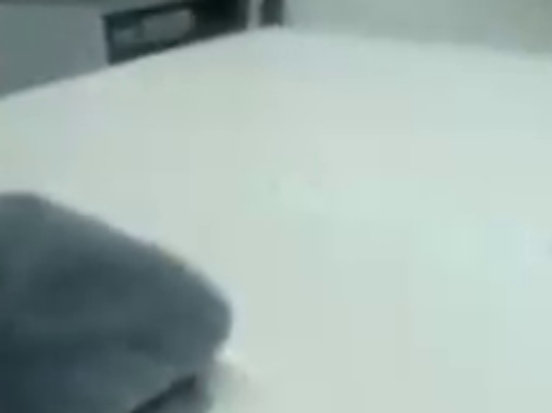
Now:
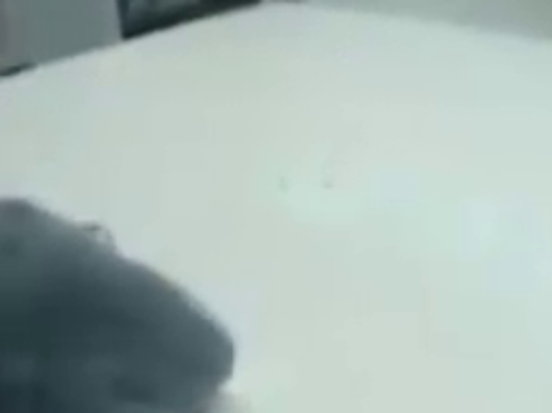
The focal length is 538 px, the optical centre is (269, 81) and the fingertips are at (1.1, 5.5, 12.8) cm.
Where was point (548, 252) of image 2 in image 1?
[533, 245]
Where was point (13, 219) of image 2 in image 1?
[23, 208]
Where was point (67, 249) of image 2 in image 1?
[74, 232]
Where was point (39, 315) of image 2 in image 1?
[51, 284]
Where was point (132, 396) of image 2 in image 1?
[140, 347]
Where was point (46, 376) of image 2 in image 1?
[60, 333]
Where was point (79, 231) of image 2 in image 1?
[86, 218]
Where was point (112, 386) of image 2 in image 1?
[121, 340]
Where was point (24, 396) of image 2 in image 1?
[39, 353]
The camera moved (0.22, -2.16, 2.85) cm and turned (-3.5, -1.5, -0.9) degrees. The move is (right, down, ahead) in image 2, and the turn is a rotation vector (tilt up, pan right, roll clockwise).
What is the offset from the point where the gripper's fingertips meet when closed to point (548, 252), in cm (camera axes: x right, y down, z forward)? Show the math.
Match in image 1: (533, 245)
Lens distortion: too large to triangulate
Depth ≈ 31.0 cm
Right of the camera ≈ 18.5 cm
Down from the camera ≈ 11.3 cm
Offset = (right, down, depth) − fingertips = (18.5, 11.3, 31.0) − (1.1, 5.5, 12.8) = (17.4, 5.8, 18.2) cm
Would the fingertips close on that exact spot? no
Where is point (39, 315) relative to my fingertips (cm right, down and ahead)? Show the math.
Match in image 1: (51, 284)
Lens distortion: too large to triangulate
Depth ≈ 19.7 cm
Right of the camera ≈ -9.8 cm
Down from the camera ≈ 9.9 cm
Offset = (right, down, depth) − fingertips = (-9.8, 9.9, 19.7) − (1.1, 5.5, 12.8) = (-10.9, 4.4, 6.9) cm
Would the fingertips close on that exact spot? no
